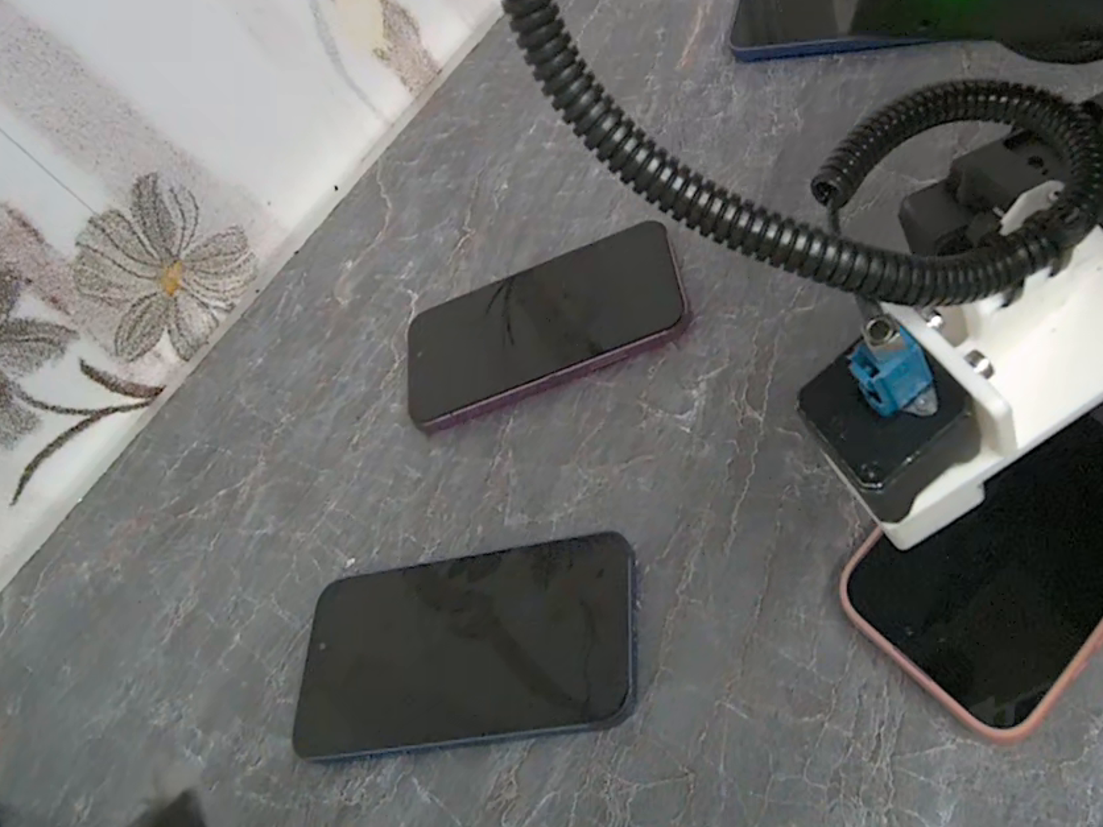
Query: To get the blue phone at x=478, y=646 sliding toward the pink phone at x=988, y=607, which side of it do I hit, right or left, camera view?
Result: Left
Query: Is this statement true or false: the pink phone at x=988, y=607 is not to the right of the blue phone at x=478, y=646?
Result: False
